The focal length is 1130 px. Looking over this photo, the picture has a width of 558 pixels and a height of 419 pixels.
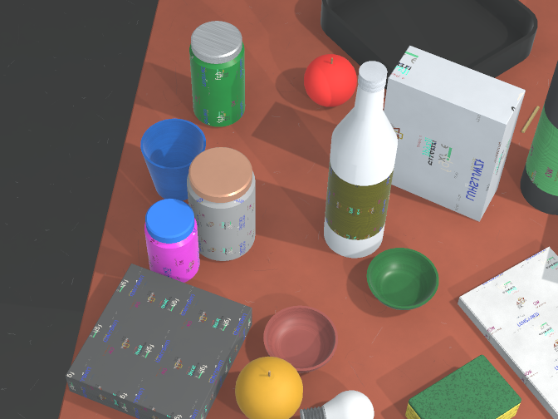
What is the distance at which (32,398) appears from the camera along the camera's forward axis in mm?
2014

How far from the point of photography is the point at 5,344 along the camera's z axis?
2.08 metres

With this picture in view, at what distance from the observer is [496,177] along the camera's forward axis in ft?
4.68

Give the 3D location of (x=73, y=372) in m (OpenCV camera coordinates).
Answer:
(-0.234, 0.185, 1.278)

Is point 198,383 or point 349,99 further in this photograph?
point 349,99

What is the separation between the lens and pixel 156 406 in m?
1.26

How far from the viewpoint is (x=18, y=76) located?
247.2 centimetres

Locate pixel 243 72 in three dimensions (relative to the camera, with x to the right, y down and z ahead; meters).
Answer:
(-0.047, -0.181, 1.494)

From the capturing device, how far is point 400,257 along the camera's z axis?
1.41 m

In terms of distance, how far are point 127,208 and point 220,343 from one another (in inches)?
10.22

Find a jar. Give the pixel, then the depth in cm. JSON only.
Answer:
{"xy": [222, 203], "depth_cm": 132.2}

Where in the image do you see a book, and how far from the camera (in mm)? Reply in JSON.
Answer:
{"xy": [541, 332], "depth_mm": 1347}

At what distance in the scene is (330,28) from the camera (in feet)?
5.37

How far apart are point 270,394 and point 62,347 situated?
3.037 feet

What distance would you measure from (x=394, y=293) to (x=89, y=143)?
3.736 feet

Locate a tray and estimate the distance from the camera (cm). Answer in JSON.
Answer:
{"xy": [428, 18], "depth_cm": 167.4}

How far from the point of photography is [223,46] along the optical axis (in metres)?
1.45

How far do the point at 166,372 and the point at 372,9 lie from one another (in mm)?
683

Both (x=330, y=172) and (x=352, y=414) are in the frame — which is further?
(x=330, y=172)
